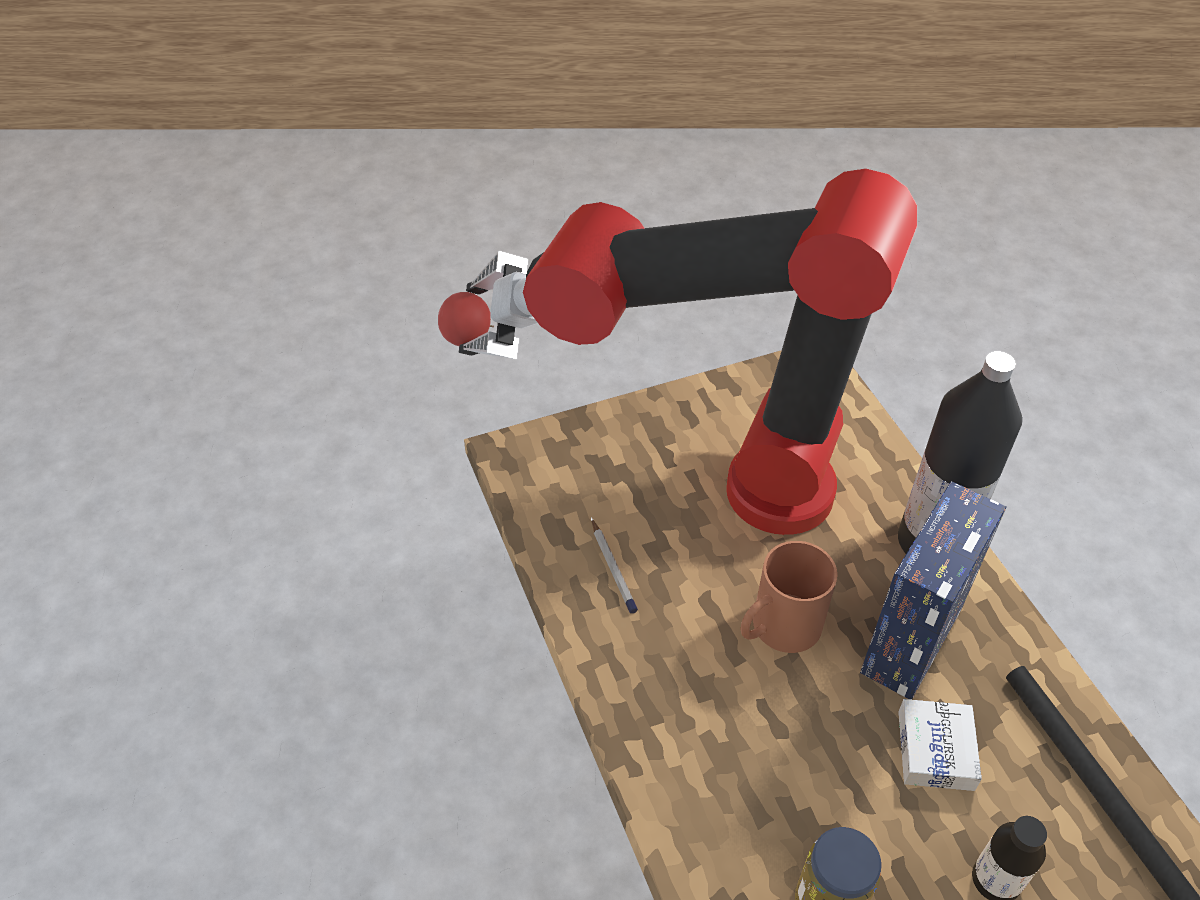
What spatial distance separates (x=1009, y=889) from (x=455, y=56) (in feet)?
9.519

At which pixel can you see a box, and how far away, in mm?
(939, 745), 1225 mm

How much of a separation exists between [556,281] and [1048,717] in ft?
2.324

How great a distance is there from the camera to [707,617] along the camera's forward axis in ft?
4.473

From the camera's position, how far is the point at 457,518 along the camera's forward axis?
2.586 metres

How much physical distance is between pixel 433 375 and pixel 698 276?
1.782 meters

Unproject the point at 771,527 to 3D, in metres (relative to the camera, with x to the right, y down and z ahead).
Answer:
(0.213, 0.096, 1.433)

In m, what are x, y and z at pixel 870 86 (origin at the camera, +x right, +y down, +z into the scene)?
(0.820, -1.101, 3.502)

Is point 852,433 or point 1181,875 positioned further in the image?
point 852,433

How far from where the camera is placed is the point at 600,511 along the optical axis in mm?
1467

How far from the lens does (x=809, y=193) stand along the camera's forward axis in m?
3.388

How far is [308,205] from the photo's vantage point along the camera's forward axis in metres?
3.330

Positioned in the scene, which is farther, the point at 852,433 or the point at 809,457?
the point at 852,433

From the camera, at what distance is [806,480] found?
1.364m

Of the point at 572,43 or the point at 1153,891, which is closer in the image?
the point at 1153,891

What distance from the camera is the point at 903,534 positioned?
4.658 ft

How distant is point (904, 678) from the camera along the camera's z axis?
127.3 cm

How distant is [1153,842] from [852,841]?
335mm

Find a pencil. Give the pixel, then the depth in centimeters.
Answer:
[614, 569], 139.5 centimeters
